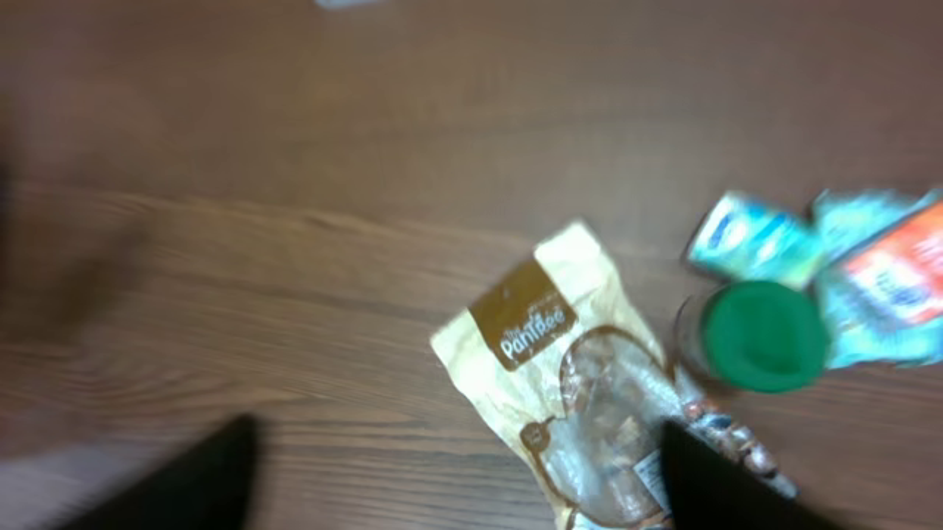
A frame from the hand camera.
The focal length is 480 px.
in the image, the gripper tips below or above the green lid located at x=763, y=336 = below
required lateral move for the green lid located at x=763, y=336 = right
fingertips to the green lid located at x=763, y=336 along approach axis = 160 millimeters
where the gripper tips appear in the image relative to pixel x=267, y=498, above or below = above
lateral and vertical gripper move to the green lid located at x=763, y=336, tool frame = right 169 millimeters; down 80 millimeters
